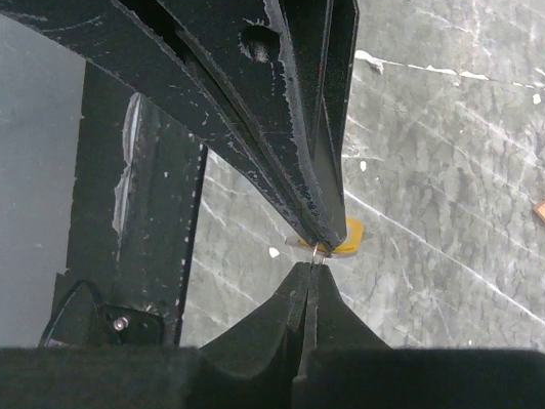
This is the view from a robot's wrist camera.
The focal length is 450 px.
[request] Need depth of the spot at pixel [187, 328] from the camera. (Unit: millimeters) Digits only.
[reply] 416
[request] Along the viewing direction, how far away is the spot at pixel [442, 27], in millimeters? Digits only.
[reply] 335
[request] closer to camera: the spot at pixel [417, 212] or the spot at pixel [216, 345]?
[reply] spot at pixel [216, 345]
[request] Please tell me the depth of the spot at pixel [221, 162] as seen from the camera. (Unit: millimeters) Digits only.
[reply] 393
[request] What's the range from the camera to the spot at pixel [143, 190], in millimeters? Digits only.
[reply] 411
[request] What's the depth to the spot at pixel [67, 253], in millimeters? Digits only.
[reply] 436
